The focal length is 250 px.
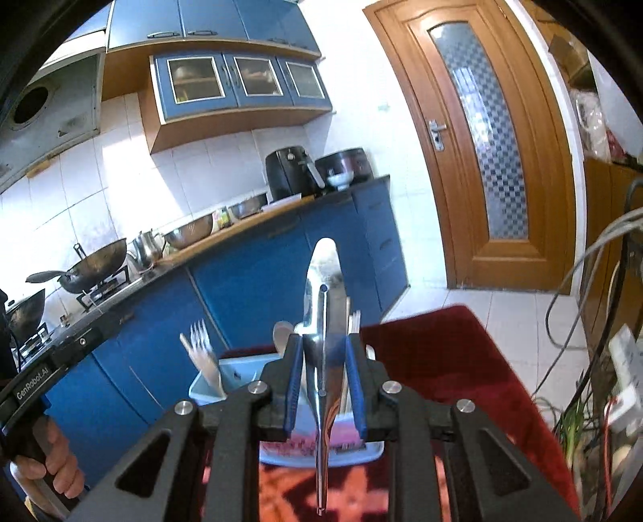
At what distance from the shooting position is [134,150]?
805 mm

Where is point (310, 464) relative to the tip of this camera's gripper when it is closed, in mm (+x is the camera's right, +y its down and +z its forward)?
(-15, 191, 112)

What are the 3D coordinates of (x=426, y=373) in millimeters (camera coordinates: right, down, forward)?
(157, 141, 329)

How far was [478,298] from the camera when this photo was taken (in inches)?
50.60

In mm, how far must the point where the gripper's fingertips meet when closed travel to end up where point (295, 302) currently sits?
819

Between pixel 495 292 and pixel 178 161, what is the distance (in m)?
1.946

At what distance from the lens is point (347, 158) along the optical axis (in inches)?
49.71

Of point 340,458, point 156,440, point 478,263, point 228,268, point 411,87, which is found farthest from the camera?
point 478,263

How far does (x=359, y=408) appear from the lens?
2.93 inches

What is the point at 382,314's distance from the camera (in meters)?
1.441

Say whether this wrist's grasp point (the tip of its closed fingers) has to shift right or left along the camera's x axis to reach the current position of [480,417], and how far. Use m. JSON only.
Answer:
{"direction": "right", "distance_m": 0.050}

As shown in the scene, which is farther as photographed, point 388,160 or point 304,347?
point 388,160

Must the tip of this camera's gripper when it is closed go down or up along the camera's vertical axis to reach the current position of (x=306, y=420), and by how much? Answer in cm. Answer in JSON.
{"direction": "down", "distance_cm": 9.1}

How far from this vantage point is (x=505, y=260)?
3.776 ft

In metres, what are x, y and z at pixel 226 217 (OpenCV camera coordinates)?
(-0.481, -0.310, 1.152)

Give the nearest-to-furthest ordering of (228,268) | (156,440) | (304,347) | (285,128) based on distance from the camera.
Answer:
1. (156,440)
2. (304,347)
3. (228,268)
4. (285,128)

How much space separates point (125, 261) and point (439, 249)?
1.739 meters

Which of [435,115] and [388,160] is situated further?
[388,160]

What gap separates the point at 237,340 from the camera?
0.759 m

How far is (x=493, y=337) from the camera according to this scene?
97.4cm

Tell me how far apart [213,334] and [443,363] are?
0.639m

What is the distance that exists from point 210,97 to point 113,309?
36.56 inches

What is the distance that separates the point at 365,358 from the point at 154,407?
764mm

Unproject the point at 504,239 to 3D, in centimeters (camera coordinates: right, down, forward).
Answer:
(104.3, -22.6, 112.1)

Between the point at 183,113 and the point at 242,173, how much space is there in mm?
570

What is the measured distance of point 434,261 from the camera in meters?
1.498
